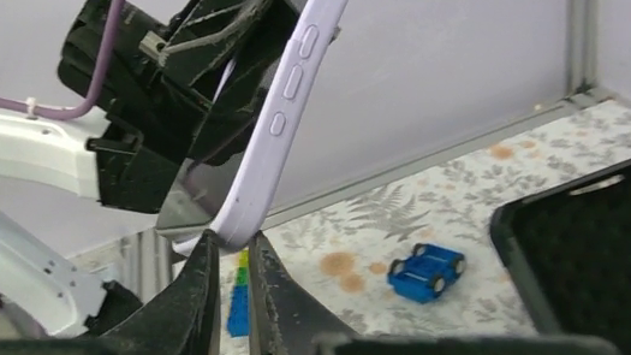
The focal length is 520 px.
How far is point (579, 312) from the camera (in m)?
0.410
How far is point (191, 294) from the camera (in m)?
0.100
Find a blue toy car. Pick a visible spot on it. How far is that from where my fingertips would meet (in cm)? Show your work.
Where the fingertips would meet: pixel (236, 245), depth ≈ 14.9 cm
Blue toy car: pixel (427, 272), depth ≈ 57.8 cm
Ahead = object depth - fingertip depth = 57.8 - 14.9 = 42.9 cm
Right of the fingertips ≈ 21.0 cm
Down from the fingertips ≈ 8.3 cm
Distance = √(ahead² + right² + down²) = √(42.9² + 21.0² + 8.3²) = 48.5 cm
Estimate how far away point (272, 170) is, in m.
0.149
